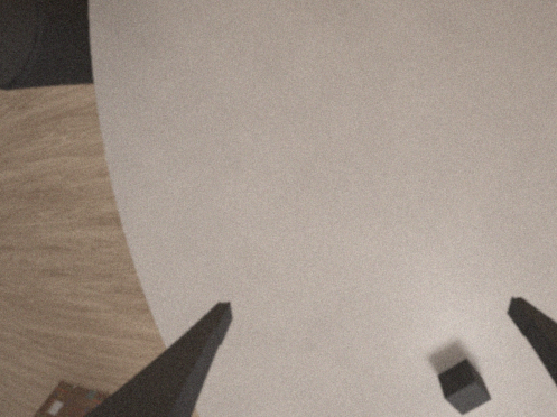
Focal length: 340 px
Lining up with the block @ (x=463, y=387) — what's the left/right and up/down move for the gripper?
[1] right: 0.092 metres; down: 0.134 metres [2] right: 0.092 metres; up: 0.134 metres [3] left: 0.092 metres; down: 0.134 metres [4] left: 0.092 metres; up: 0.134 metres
[1]
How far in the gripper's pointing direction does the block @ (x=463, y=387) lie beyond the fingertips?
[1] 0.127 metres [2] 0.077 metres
[2]
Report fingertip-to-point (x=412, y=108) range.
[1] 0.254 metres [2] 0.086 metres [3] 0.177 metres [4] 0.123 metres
[4]
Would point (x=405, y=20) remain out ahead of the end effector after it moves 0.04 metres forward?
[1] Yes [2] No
[1]
